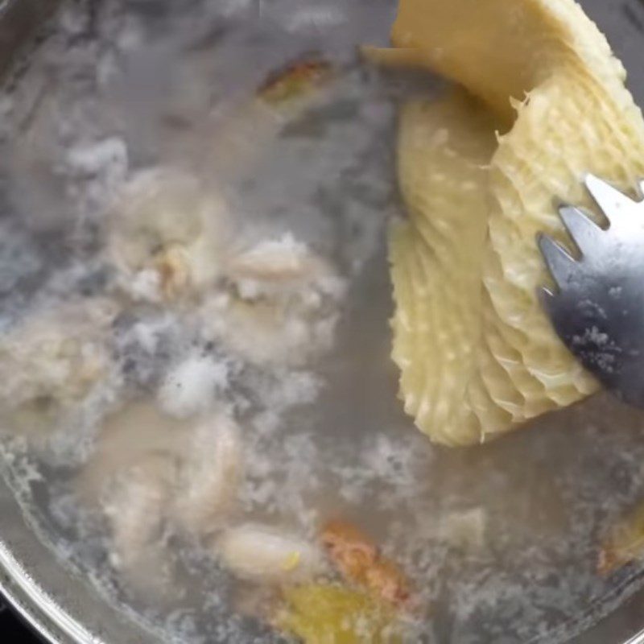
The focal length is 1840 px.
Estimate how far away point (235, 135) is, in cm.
58.8
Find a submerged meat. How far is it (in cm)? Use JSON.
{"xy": [276, 303], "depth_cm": 57.8}
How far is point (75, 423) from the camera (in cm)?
57.5
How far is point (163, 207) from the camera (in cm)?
58.3
